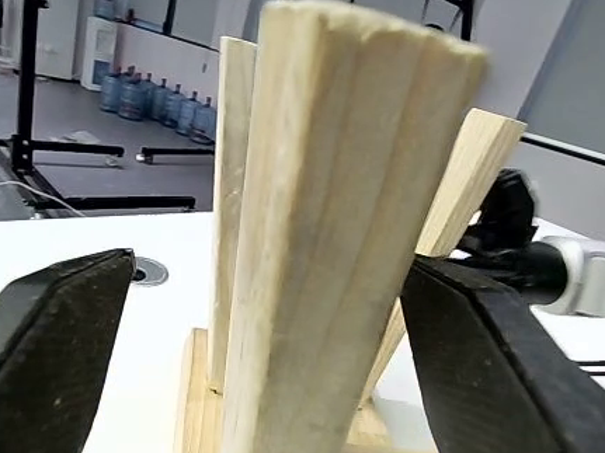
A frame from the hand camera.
Prompt: Tell me the distance from the viewpoint to the pale leg at pixel (346,209).
Options: 0.8 inches | 2.7 inches | 1.5 inches | 0.4 inches
Response: 2.7 inches

Prompt: How far into the scene is the point at (83,327), counting from the camera?
Options: 2.8 inches | 5.9 inches
Response: 2.8 inches

Prompt: If you measured straight from the pale leg at pixel (346,209) to the point at (254,192) with a ruler, what would you get? (in inches)
Response: 0.7 inches

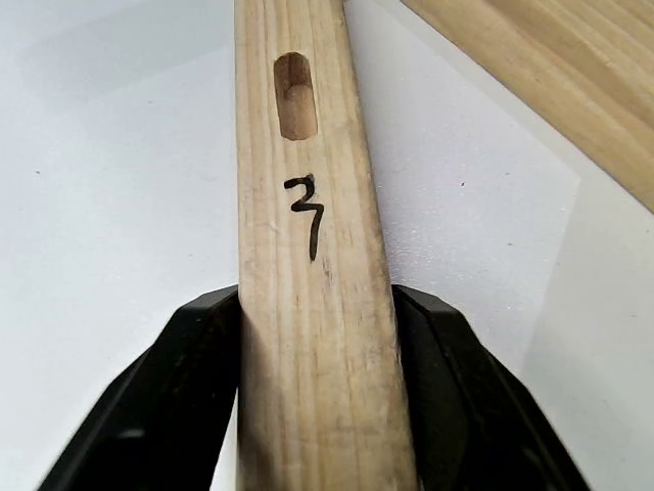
Prompt: Tell me the distance from the viewpoint to the slotted leg at pixel (307,204).
Options: 3.6 inches | 8.3 inches | 2.4 inches | 5.5 inches
Response: 3.6 inches

Prompt: How far into the scene is the point at (276,296), counting from the camera?
Options: 6.7 inches | 3.3 inches
Response: 3.3 inches

Prompt: If you measured straight from the slotted leg at pixel (307,204) to the point at (174,125) with a ruler, what would you get?
Options: 7.2 inches | 1.5 inches | 3.3 inches | 15.5 inches
Response: 3.3 inches

